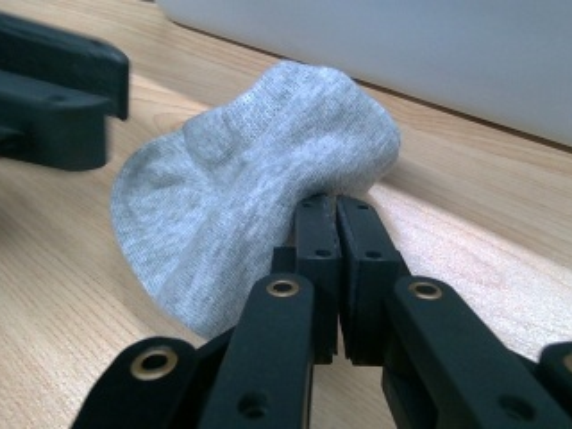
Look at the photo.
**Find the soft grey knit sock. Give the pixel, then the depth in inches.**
(245, 204), 3.6 inches

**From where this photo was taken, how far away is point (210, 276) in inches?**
About 3.6 inches

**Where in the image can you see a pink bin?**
Not in view

